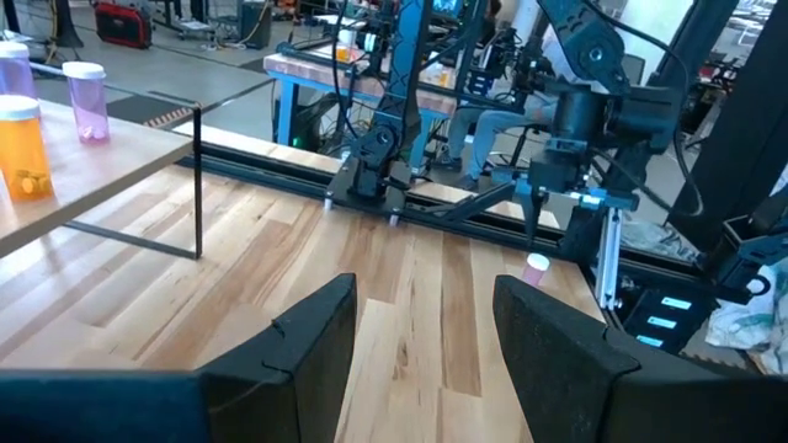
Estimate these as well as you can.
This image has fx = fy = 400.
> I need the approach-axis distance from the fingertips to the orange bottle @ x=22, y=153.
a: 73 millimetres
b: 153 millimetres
b
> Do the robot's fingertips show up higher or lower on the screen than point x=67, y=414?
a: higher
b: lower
a
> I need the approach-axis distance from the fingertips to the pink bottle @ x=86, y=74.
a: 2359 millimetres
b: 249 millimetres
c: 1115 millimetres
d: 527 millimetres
b
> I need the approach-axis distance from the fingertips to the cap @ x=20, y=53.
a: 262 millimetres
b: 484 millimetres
a
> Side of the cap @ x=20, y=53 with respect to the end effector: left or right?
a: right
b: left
b
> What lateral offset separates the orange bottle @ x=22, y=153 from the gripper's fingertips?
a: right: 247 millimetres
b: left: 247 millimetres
b
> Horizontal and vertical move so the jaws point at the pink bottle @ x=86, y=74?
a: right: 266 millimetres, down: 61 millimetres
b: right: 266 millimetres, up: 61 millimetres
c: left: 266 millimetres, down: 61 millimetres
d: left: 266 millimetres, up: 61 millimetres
d
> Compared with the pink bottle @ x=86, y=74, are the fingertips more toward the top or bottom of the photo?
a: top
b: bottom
b
